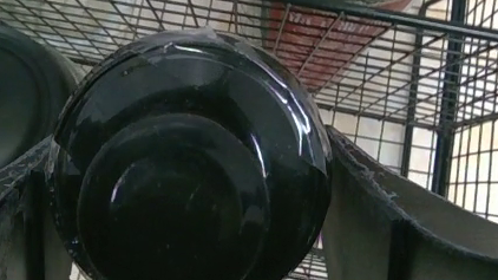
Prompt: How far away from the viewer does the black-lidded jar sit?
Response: about 0.094 m

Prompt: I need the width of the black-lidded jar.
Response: about 0.057 m

